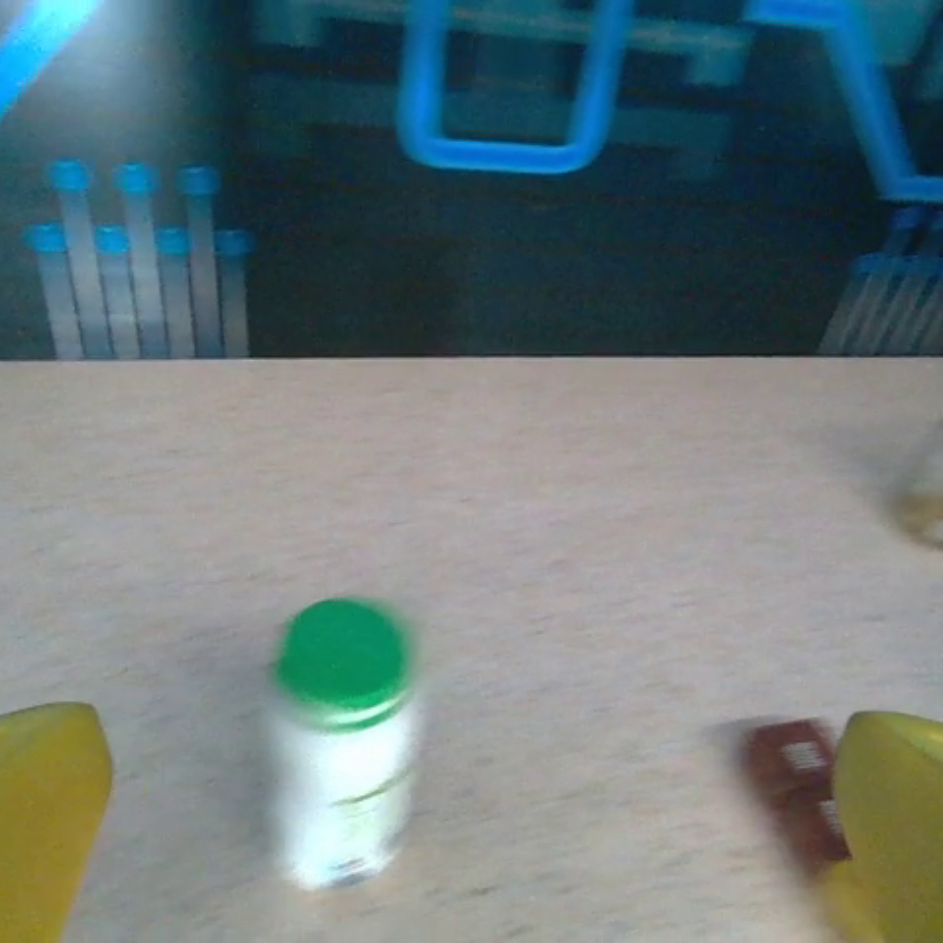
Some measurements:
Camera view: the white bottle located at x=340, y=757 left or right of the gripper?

left

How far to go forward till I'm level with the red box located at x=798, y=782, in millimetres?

149

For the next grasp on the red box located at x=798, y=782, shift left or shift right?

right

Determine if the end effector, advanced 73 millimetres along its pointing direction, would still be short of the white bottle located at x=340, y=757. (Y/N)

Y

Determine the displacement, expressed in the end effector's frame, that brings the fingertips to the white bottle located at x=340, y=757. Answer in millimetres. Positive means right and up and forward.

(-37, -102, 92)

